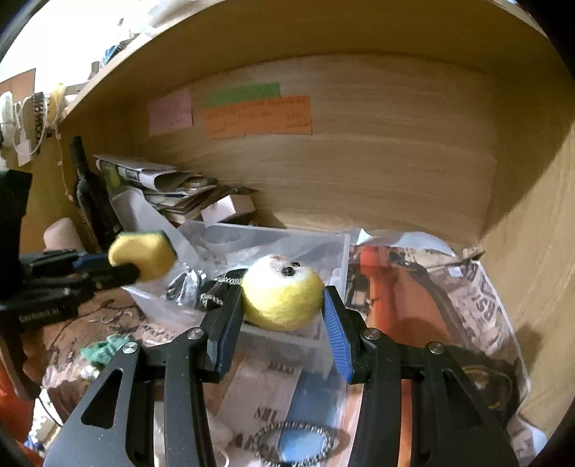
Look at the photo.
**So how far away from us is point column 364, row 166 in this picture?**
It's about 0.312 m away.

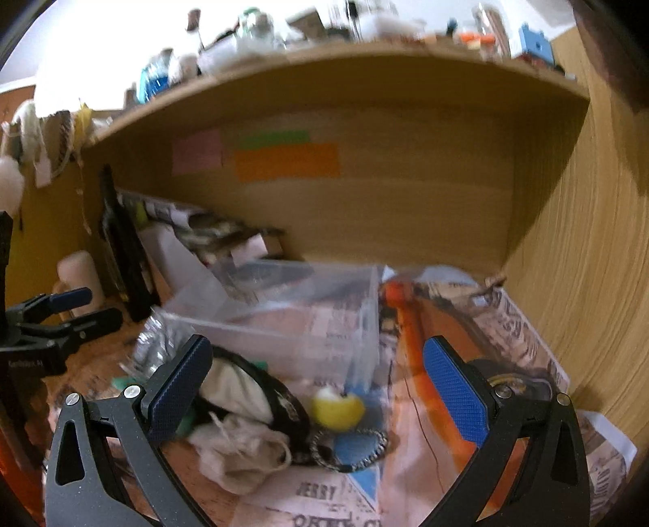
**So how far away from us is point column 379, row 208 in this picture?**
It's about 0.411 m away.

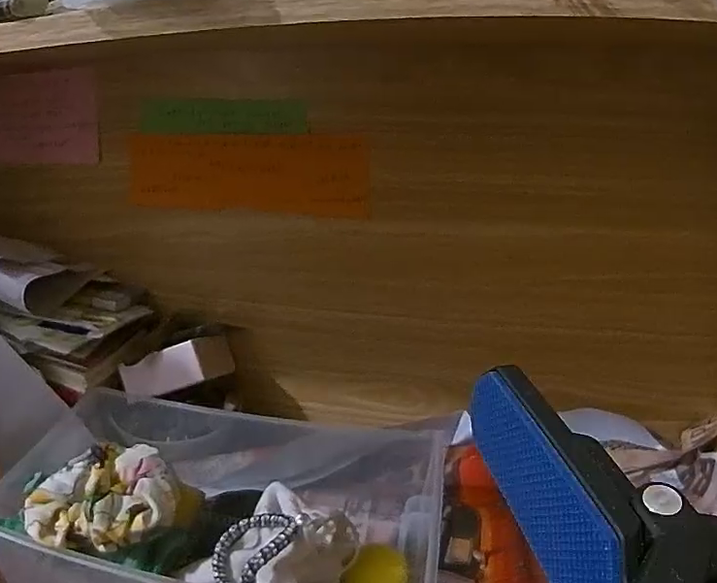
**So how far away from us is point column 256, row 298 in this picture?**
It's about 0.493 m away.

